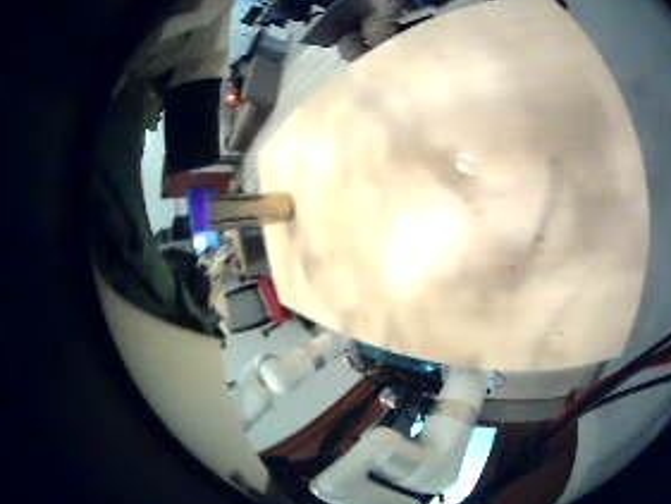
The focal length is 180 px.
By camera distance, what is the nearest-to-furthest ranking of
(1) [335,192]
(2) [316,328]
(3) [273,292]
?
1. (1) [335,192]
2. (3) [273,292]
3. (2) [316,328]

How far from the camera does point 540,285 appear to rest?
0.15 m

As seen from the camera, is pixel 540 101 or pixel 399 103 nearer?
pixel 540 101

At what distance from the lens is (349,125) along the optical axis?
0.37 meters

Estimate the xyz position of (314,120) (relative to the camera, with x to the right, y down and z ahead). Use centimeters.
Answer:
(-9.7, -38.3, 47.5)

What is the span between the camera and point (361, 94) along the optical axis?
321mm

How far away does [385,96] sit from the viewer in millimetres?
276

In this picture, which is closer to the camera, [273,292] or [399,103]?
[399,103]

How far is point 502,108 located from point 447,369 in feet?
1.89

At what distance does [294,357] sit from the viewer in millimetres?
562

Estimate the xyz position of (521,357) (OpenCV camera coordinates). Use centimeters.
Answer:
(30.2, 22.8, 19.1)

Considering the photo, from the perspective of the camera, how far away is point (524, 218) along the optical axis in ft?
0.50

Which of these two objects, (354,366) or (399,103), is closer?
(399,103)

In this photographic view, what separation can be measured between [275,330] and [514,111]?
9.083ft

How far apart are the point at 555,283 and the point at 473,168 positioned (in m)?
0.23

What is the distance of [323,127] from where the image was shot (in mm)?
444

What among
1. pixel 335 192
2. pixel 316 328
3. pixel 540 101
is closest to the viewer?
pixel 540 101

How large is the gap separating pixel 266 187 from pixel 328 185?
1.609ft

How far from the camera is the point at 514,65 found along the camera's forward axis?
7.4cm

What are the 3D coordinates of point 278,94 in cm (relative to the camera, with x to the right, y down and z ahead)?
(-111.1, -219.9, 215.0)

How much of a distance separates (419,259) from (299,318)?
7.948ft

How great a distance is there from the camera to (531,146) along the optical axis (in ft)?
0.37

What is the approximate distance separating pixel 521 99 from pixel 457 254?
28.1 cm
